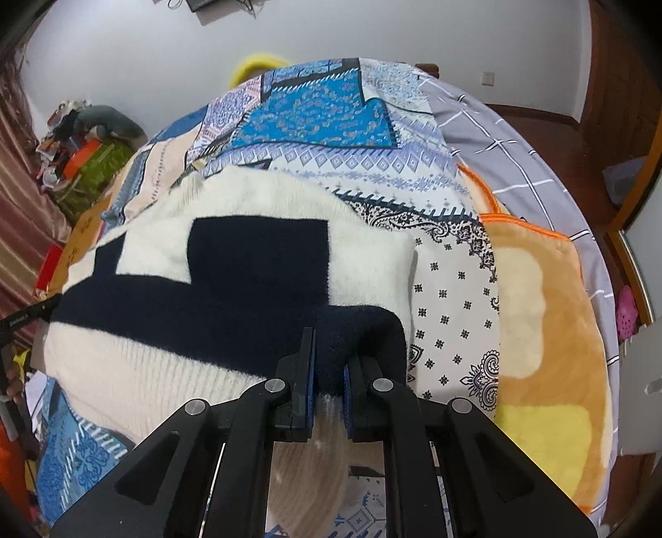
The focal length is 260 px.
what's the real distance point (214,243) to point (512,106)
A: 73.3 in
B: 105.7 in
A
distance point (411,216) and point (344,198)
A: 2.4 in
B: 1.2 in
A
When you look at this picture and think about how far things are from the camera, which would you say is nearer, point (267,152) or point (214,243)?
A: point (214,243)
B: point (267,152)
A
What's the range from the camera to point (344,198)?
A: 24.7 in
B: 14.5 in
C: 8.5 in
C
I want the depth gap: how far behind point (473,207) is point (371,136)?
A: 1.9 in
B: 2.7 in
B
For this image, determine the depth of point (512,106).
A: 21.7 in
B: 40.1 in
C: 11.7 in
B
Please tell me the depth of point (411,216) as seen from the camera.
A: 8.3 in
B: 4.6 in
A
